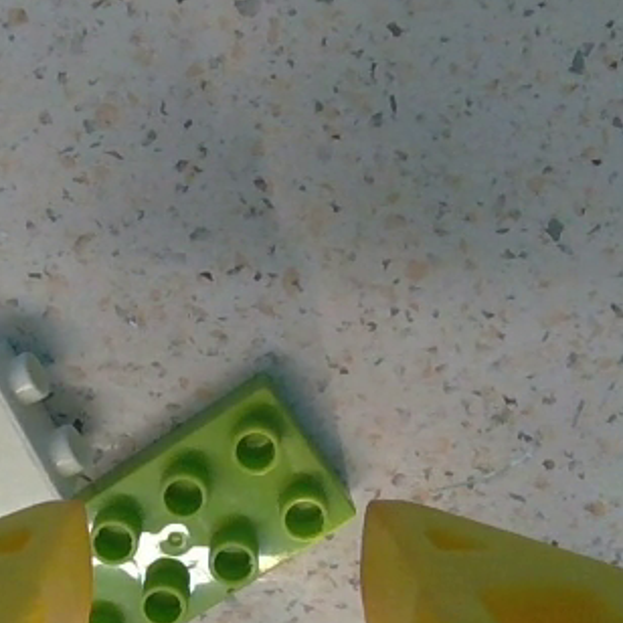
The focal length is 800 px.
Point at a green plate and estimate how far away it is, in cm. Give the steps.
Location: (201, 535)
Opposite edges: (138, 456), (226, 597)
Span in the image = √((226 − 138)² + (597 − 456)²) = 166 px
Real span ≈ 3.2 cm
Distance from the camera = focal length × real span ÷ span in the image = 800 × 3.2 ÷ 166 = 15.4 cm
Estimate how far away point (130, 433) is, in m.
0.158
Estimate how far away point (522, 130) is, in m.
0.148
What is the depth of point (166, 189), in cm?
15.1
